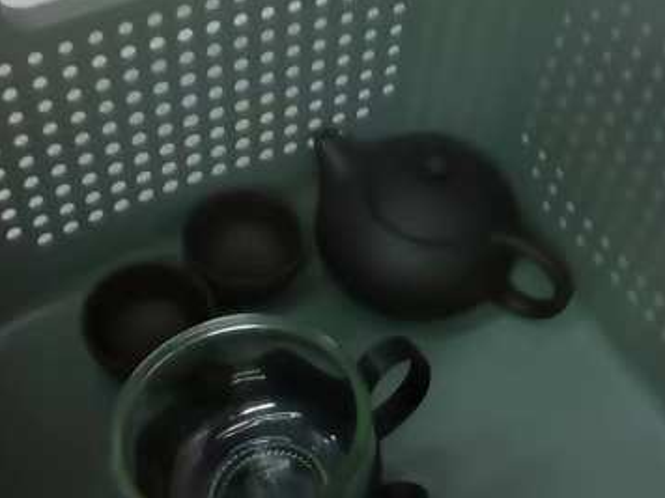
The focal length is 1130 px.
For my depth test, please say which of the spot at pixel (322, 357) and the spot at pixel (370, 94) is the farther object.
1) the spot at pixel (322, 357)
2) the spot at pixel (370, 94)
2
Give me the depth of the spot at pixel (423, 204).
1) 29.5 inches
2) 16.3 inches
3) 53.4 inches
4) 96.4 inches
2
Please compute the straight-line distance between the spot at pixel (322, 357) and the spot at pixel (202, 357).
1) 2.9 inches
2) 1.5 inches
2
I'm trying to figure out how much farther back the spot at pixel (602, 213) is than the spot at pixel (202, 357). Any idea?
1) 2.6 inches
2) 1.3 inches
1
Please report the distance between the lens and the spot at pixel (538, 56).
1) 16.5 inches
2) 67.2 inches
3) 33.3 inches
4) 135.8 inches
1
